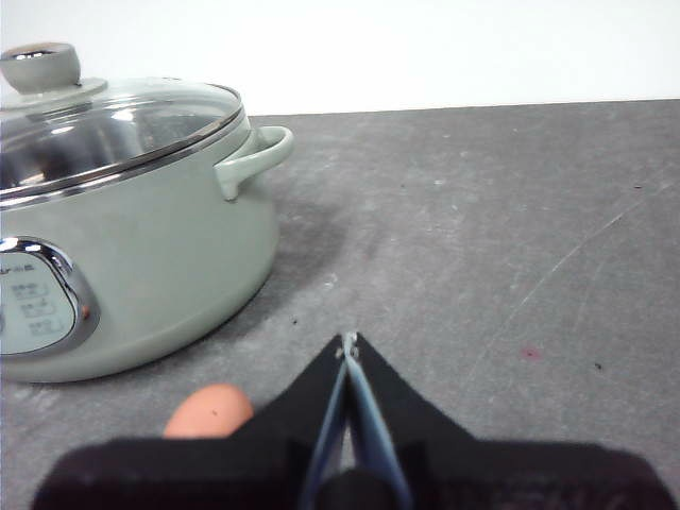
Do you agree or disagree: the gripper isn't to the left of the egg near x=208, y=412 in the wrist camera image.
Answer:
agree
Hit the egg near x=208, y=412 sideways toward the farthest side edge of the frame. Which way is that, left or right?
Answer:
right
